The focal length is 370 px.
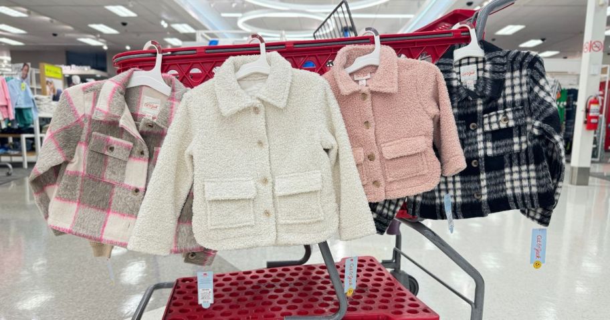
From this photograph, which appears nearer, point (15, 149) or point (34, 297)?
point (34, 297)

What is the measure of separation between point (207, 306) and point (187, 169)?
46 cm

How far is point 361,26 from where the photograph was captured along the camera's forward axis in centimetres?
1146

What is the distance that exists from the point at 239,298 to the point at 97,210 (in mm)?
595

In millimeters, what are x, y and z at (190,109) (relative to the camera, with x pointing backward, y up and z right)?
(-1075, 144, -330)

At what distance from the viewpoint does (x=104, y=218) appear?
113cm

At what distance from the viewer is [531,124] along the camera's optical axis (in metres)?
1.17

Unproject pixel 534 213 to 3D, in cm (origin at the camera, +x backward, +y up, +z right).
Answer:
(-130, -19, 80)

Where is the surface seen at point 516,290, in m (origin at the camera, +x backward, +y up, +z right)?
(-2.12, -0.74, 1.20)

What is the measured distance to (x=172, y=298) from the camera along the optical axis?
1391 mm

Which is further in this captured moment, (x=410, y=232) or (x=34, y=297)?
(x=410, y=232)

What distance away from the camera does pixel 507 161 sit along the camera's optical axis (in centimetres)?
120

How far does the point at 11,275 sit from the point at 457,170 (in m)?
2.66

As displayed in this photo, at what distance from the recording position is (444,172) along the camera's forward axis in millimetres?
1169

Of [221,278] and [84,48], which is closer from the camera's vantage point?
[221,278]

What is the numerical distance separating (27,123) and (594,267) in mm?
7589

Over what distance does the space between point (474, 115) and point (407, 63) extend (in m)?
0.28

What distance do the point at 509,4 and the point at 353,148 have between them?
811 millimetres

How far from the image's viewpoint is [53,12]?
31.9 feet

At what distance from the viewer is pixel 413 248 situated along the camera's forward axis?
279 centimetres

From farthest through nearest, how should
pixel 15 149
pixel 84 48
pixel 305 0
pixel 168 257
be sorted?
pixel 84 48
pixel 305 0
pixel 15 149
pixel 168 257

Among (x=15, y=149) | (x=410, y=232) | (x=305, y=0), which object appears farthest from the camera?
(x=305, y=0)

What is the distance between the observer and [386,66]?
3.79ft
